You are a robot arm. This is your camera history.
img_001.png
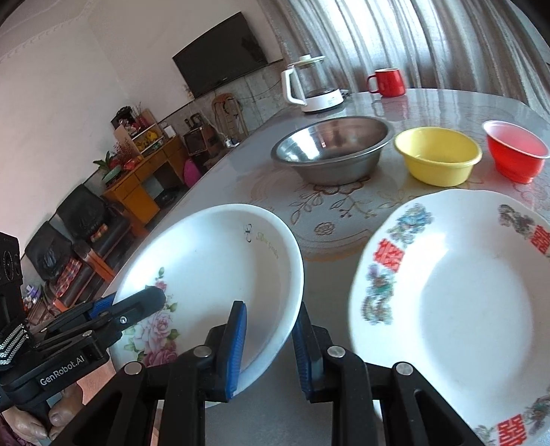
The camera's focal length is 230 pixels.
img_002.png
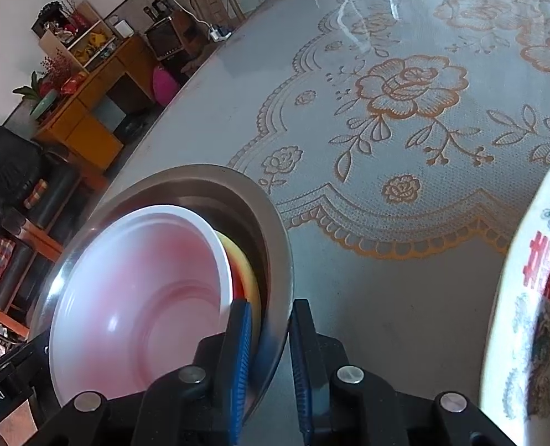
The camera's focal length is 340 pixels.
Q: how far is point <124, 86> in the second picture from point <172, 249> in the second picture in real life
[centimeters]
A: around 303.2 cm
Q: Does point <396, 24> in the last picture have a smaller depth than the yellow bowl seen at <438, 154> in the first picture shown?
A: no
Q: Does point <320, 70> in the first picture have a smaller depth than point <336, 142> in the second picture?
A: no
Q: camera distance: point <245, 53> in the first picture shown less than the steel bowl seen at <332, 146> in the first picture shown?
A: no
